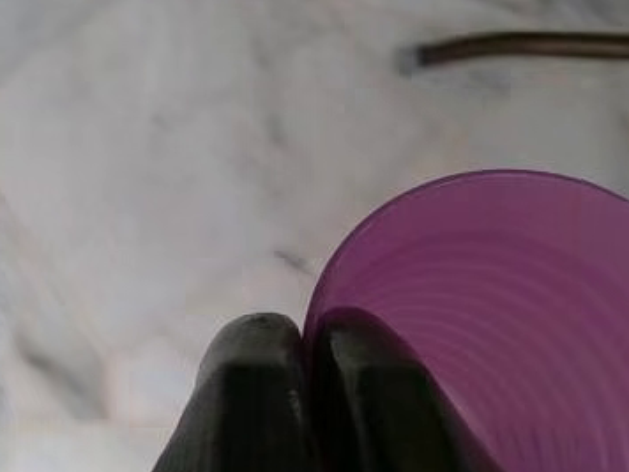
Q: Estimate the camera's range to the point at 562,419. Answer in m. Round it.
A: around 0.13 m
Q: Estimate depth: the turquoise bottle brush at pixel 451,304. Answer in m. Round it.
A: I can't tell, because I don't see any turquoise bottle brush.
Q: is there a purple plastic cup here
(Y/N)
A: Y
